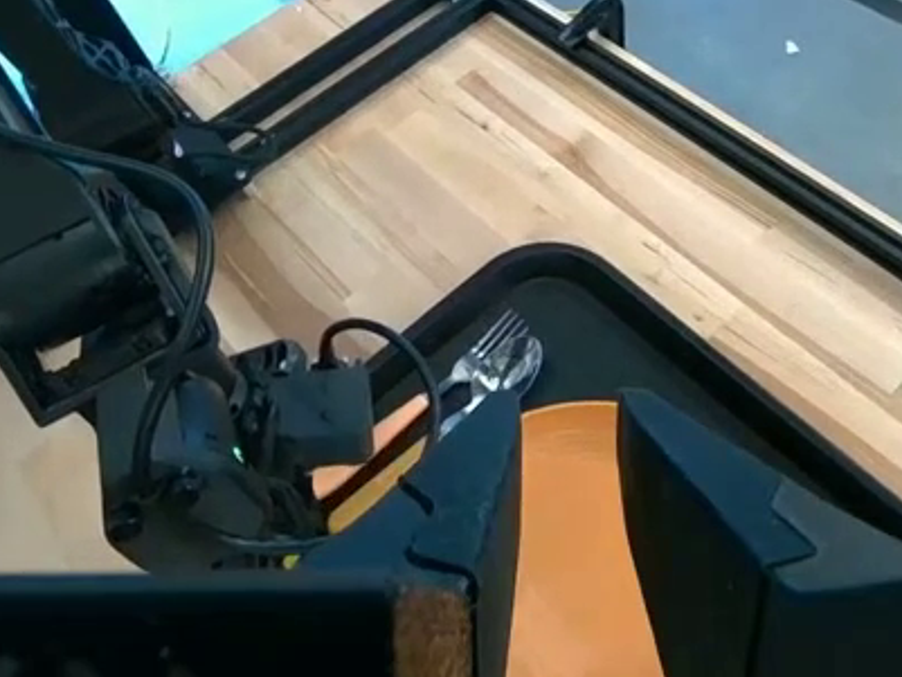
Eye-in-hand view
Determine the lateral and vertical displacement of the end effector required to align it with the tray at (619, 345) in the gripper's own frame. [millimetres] Move 73 mm to the right and 172 mm down.
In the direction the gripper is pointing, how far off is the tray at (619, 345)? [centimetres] 40.4 cm.
